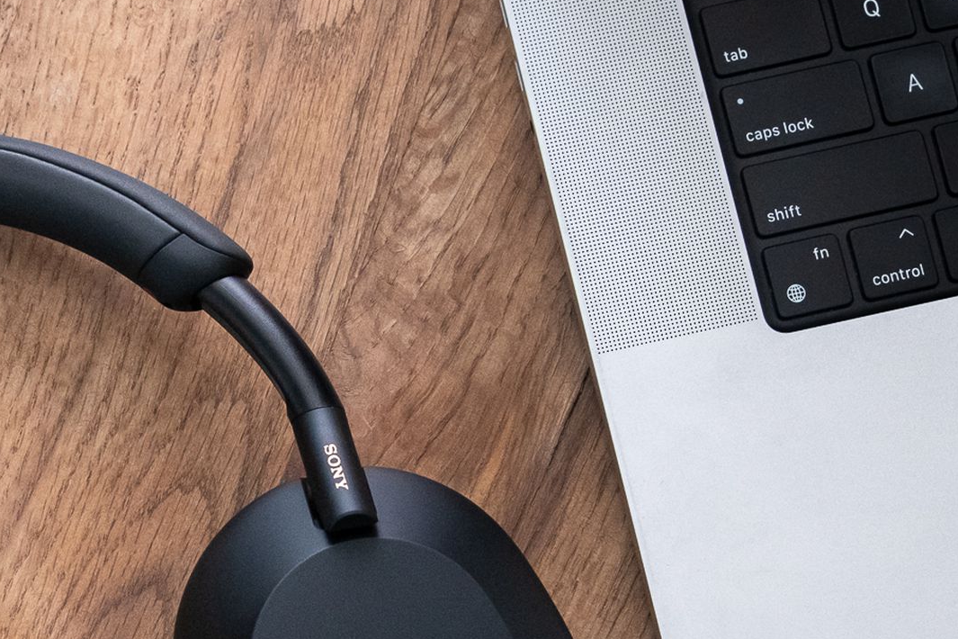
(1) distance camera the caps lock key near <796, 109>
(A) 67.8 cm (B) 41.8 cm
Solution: (B)
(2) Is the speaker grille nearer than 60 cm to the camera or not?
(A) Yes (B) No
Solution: (A)
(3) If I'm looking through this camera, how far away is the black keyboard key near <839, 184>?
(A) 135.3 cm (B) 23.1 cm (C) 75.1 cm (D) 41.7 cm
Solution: (D)
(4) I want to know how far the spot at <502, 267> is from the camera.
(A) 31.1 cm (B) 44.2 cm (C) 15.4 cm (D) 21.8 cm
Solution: (B)
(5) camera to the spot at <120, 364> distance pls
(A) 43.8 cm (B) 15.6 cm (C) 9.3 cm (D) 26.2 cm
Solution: (A)
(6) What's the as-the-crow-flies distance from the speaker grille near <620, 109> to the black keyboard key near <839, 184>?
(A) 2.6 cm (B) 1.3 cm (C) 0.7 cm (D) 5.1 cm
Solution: (D)
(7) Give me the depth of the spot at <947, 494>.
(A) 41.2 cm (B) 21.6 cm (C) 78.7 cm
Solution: (A)
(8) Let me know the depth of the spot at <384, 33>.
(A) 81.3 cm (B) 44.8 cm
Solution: (B)
